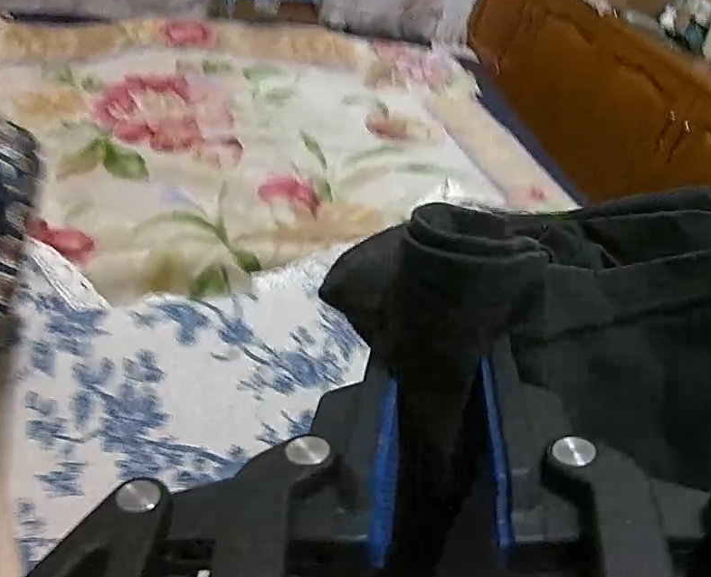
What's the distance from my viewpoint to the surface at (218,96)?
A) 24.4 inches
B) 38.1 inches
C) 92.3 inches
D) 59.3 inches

B

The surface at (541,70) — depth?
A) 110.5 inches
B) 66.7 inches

B

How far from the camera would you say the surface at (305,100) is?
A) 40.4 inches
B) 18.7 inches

A

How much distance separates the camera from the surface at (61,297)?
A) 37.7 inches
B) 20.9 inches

B

